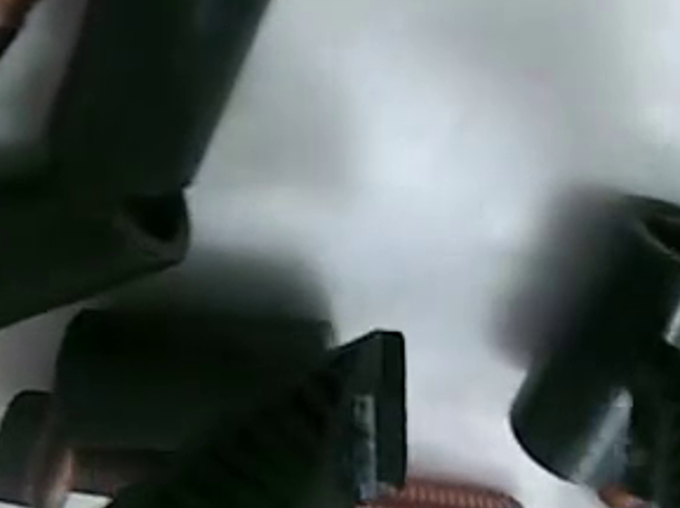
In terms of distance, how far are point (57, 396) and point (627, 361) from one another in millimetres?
70

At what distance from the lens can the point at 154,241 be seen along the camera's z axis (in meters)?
0.121

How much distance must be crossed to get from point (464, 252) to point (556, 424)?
0.082ft

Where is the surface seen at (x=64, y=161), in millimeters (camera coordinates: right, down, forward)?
(-29, -10, 117)

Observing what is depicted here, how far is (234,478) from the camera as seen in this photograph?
0.351ft

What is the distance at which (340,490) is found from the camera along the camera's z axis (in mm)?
117

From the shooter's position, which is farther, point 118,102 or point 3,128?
point 3,128

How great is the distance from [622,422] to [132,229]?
0.064 meters

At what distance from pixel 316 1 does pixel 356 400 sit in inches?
1.78

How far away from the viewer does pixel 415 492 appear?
0.149m

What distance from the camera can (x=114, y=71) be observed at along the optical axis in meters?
0.109

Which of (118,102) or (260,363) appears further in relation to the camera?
(260,363)

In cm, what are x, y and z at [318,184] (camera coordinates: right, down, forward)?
(-0.3, -0.8, 12.9)

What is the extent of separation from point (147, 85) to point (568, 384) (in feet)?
0.206

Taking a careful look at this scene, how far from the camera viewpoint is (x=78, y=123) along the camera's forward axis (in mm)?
113

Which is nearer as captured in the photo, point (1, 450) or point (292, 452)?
point (292, 452)

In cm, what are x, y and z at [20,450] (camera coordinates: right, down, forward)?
(-4.0, 2.5, 14.1)

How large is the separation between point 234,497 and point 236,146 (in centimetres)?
4.3

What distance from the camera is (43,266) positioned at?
0.400 feet

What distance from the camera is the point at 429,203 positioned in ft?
0.421

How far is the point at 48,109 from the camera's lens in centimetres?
12.9
